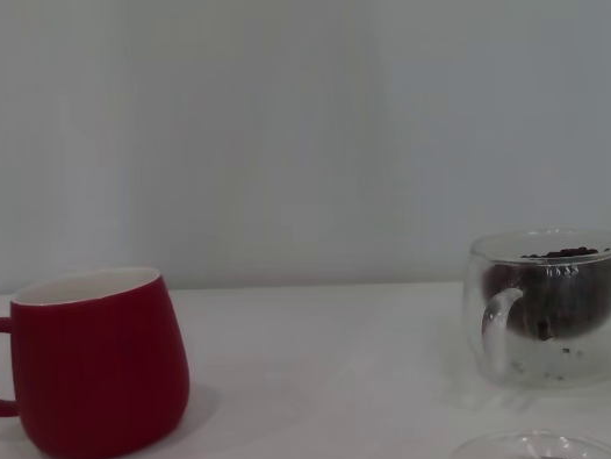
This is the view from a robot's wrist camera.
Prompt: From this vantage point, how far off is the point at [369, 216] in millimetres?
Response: 649 mm.

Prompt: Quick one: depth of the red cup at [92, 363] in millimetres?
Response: 353 mm.

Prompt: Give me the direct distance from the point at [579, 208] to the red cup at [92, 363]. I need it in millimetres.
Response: 430 mm.

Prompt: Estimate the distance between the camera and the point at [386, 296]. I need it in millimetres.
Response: 601 mm.

